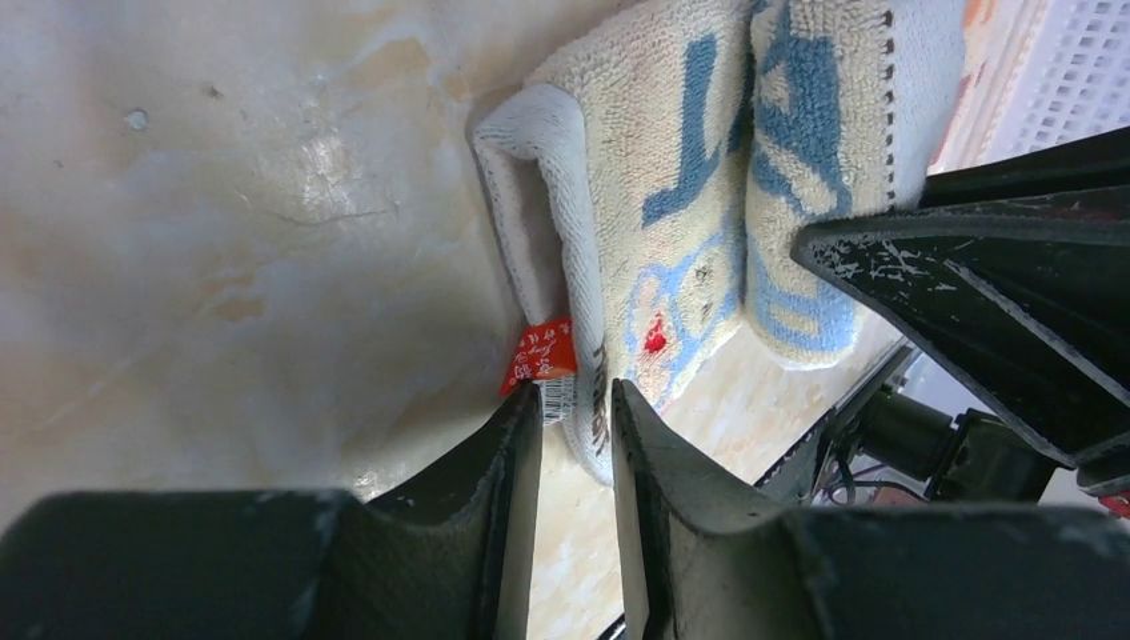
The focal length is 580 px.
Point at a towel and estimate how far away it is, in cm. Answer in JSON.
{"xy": [857, 59], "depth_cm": 11.7}
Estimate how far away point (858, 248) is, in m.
0.14
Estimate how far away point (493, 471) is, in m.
0.09
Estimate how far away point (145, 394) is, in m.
0.08
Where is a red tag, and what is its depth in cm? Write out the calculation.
Pixel: (543, 360)
Endpoints: (527, 329), (542, 379)
Span in the image = √((542 - 527)² + (379 - 329)²) = 52 px
True span ≈ 1.3 cm
Distance = focal length × true span / span in the image = 580 × 1.3 / 52 = 14.5 cm
